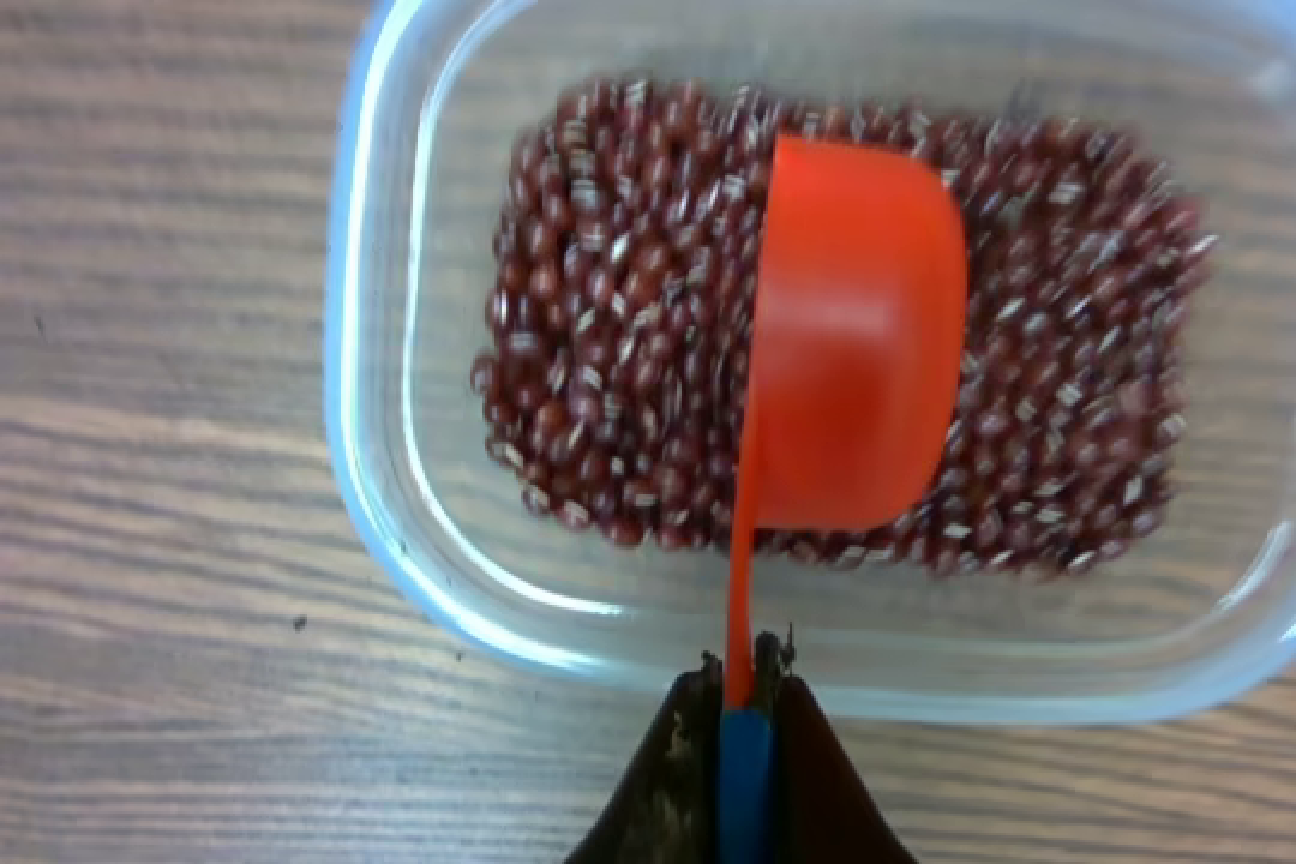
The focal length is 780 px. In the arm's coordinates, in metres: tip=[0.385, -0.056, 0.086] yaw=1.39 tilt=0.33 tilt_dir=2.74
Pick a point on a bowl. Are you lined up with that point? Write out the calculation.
Bowl: pixel (1261, 87)
Going straight down, the gripper lands at: (734, 530)
Offset right in the picture ~ 0.126 m
Offset up in the picture ~ 0.106 m
Picture right, in the arm's axes = (cos(yaw), sin(yaw)) = (cos(1.39), sin(1.39)) = (0.180, 0.984)
Picture up, in the arm's axes = (-sin(yaw), cos(yaw)) = (-0.984, 0.180)
Move = offset right * picture right + offset up * picture up = 0.126 * (0.180, 0.984) + 0.106 * (-0.984, 0.180) = (-0.082, 0.143) m
Target = tip + move = (0.385, -0.056) + (-0.082, 0.143) = (0.303, 0.087) m
Length of the move = sqrt((-0.082)**2 + 0.143**2) = 0.165 m
Lined up (within 0.02 m)? 0.165 >= 0.02, so no
